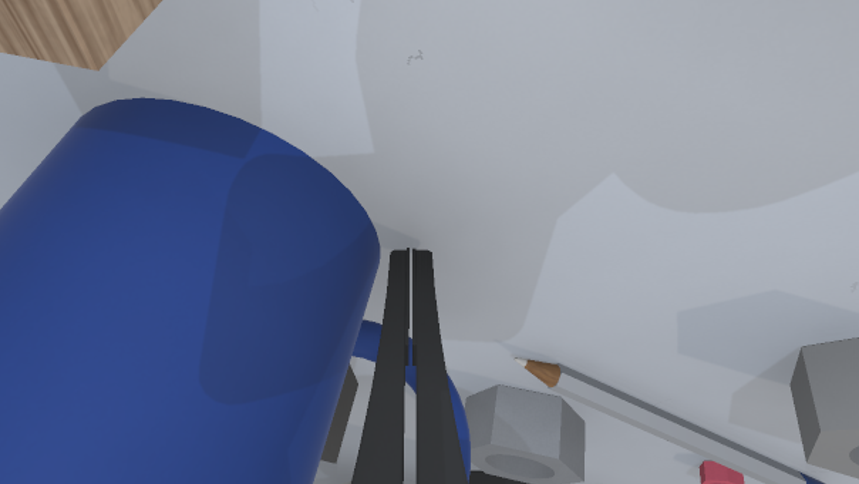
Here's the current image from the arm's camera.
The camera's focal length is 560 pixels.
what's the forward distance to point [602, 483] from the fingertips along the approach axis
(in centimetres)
About 2.5 cm
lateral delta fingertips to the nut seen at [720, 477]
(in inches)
4.4 in to the right
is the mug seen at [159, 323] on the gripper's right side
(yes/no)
No
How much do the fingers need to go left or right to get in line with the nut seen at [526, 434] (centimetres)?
3.9 cm to the right
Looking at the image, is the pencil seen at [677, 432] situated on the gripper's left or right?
Right
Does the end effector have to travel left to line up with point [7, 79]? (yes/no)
Yes
